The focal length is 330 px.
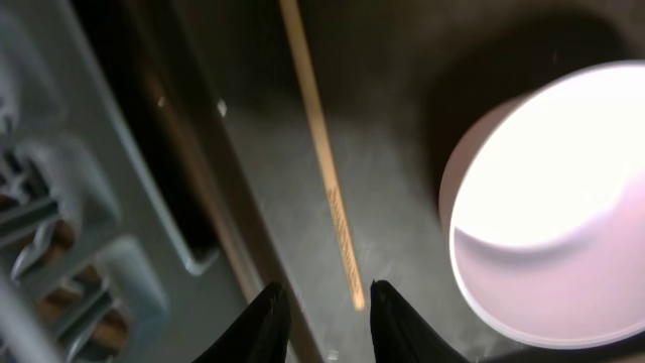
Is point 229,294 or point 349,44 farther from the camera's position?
point 229,294

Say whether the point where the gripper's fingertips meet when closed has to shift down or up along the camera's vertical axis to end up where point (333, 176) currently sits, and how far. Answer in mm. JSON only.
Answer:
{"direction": "up", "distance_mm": 36}

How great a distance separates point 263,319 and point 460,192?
0.328ft

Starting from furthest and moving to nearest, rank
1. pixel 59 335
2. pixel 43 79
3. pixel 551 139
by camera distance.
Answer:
pixel 551 139
pixel 59 335
pixel 43 79

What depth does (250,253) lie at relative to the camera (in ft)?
0.588

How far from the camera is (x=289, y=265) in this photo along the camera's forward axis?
182 millimetres

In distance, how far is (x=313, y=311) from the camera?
191 mm

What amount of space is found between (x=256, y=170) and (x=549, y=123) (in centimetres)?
14.9

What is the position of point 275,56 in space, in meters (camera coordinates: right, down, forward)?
(-0.023, -0.058, 0.152)

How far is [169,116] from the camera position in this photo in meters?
0.158

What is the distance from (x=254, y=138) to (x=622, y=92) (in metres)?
0.180

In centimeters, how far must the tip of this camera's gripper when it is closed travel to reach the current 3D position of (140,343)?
7.3

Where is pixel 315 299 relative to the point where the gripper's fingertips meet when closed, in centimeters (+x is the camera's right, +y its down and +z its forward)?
(-0.4, 3.4, 9.3)

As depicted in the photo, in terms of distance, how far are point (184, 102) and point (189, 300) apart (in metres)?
0.092

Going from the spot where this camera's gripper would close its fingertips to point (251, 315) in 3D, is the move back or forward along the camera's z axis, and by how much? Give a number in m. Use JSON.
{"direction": "back", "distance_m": 0.024}

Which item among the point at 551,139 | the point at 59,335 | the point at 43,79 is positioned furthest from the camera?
the point at 551,139

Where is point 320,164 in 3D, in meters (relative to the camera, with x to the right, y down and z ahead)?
(-0.002, -0.009, 0.167)

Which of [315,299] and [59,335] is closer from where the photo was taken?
[59,335]

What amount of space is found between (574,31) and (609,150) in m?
0.063

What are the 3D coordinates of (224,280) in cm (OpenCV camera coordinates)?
(-5.4, 5.3, 17.4)

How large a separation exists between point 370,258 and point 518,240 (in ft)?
0.265

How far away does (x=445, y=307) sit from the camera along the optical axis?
0.192 metres

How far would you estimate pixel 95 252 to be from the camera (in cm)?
10.7

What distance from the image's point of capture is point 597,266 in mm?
168

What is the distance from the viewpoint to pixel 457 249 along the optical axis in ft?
0.554

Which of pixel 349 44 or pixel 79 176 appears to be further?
pixel 349 44

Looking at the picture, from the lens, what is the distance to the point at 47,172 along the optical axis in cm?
10.7
